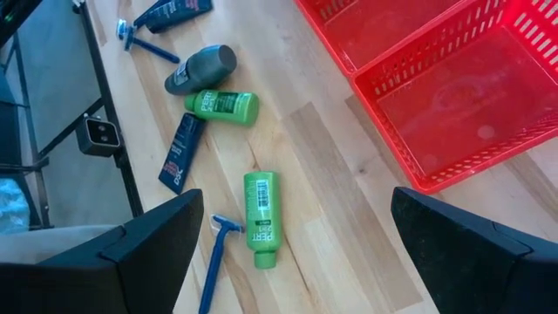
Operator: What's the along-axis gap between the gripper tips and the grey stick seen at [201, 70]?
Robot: about 0.254 meters
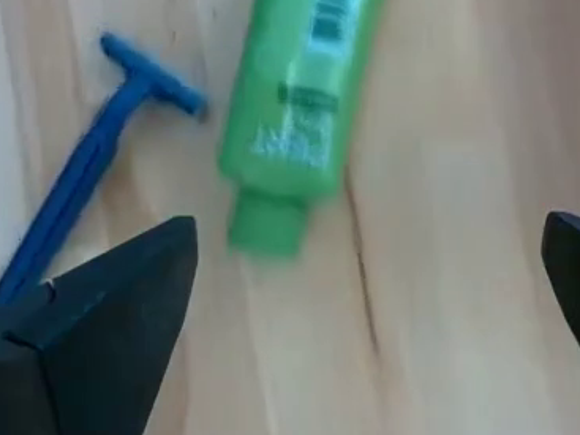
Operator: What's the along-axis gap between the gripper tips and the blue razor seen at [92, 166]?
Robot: about 0.054 meters
